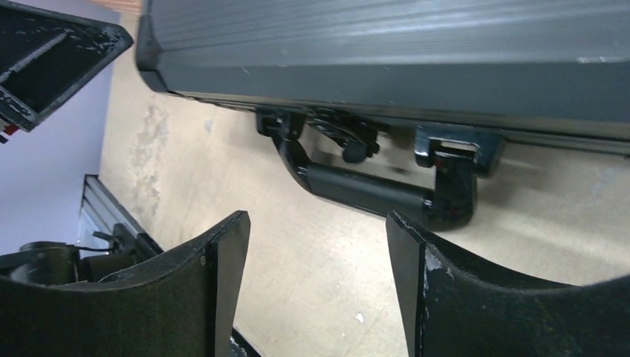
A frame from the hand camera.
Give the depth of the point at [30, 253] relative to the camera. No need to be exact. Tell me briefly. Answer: It's about 347 mm away.
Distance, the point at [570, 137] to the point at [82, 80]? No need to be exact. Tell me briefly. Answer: Approximately 242 mm.
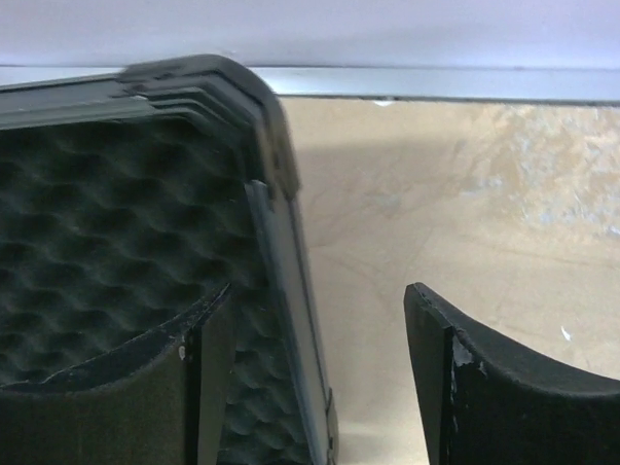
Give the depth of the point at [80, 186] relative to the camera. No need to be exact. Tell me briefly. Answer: It's about 151 mm away.
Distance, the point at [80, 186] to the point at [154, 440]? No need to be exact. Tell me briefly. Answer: Approximately 103 mm.
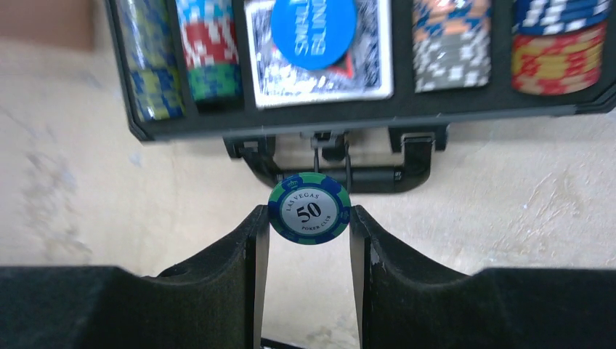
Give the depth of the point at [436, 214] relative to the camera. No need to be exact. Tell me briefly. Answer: It's about 253 mm away.
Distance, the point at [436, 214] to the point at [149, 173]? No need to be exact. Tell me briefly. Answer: Approximately 284 mm.
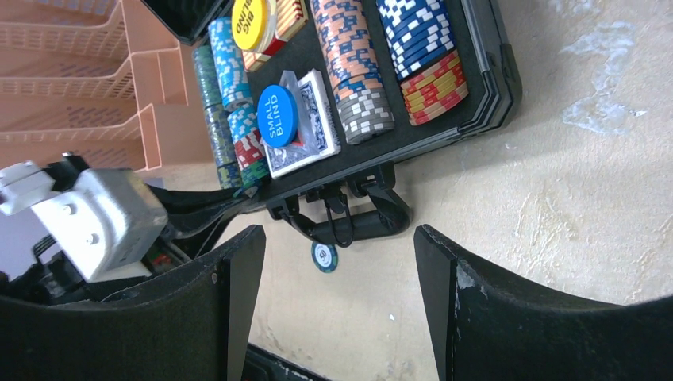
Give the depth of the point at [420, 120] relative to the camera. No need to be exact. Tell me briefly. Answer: It's about 198 mm away.
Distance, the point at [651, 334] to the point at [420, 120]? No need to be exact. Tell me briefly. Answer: Approximately 169 mm.
